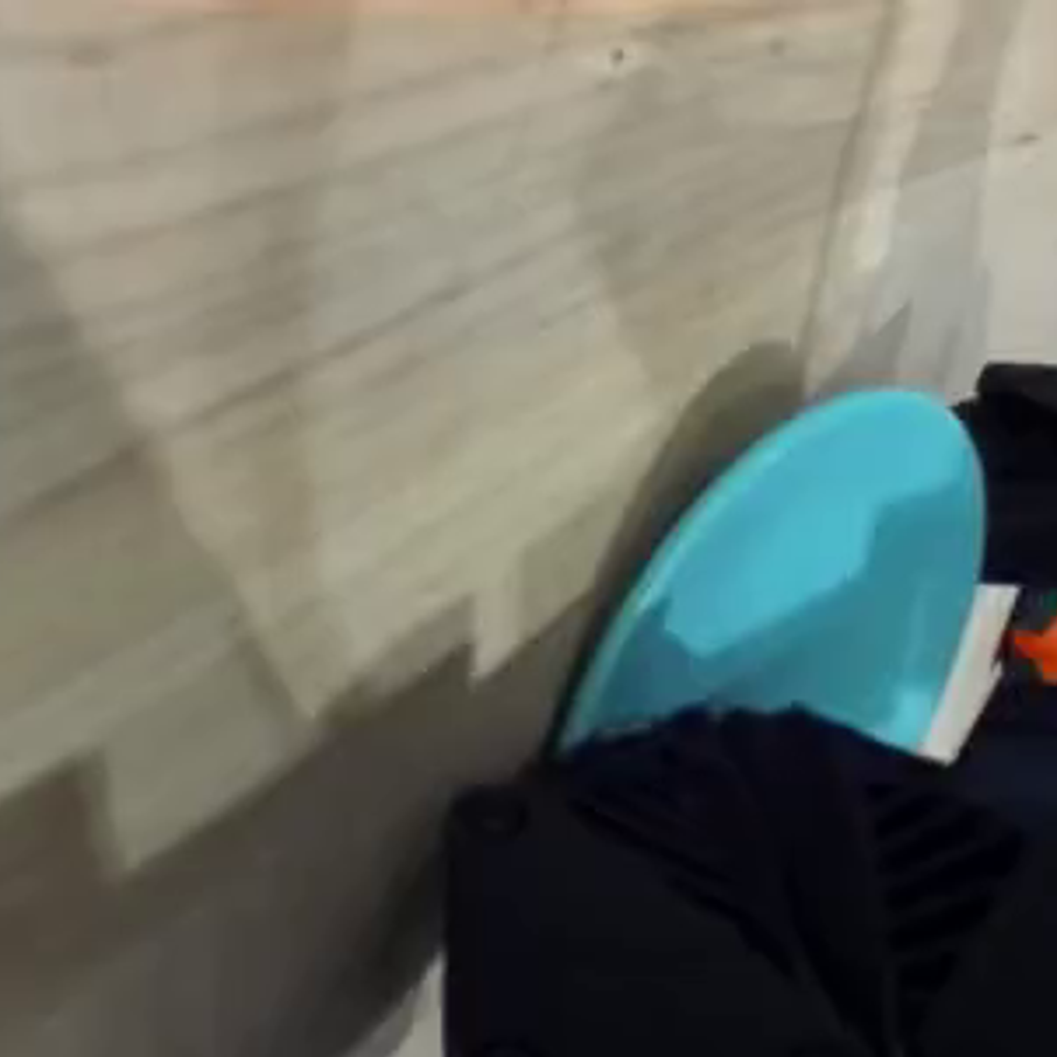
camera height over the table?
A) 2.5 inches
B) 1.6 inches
A)
